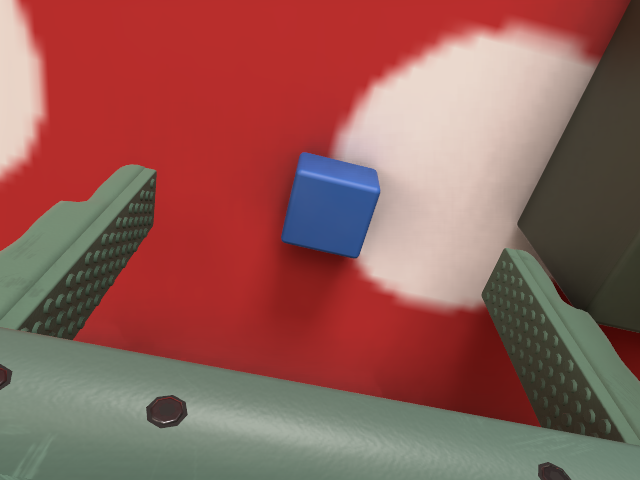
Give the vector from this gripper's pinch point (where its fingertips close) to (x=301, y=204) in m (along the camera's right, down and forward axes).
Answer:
(-0.010, -0.011, 0.013)

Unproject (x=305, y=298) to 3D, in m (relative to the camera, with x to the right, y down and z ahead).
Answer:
(-0.006, 0.026, 0.211)

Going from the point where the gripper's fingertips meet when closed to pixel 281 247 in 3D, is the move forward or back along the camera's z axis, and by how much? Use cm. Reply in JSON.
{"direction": "forward", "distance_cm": 4.5}

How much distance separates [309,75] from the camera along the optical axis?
16.3cm

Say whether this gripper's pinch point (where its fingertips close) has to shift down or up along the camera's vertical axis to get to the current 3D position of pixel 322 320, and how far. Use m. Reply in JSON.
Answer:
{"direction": "down", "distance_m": 0.038}

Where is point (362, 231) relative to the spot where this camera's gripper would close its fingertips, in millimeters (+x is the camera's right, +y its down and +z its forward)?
(12, -2, 17)

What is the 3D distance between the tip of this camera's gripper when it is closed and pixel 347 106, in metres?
0.049

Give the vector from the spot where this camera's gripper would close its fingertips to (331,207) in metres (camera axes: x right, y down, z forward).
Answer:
(0.001, -0.010, 0.013)

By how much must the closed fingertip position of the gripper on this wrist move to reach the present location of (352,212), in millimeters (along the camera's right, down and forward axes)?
(8, -8, 14)

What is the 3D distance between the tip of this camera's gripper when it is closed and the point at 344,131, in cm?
4.3

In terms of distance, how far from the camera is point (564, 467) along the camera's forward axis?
0.209ft

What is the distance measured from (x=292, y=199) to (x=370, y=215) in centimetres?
2.8

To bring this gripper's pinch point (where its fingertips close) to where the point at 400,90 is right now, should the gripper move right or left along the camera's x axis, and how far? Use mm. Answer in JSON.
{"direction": "right", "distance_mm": 25}

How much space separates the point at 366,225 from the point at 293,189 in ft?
0.095

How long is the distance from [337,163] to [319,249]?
3.2cm

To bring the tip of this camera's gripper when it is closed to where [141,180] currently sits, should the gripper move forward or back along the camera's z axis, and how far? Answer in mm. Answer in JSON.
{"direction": "back", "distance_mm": 19}

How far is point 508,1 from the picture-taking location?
0.490ft

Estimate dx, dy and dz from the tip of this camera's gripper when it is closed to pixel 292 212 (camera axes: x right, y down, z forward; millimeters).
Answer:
(-13, -8, 14)

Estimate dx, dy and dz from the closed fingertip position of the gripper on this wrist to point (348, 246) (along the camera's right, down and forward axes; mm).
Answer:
(7, 4, 21)

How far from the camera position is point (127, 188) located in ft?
0.421
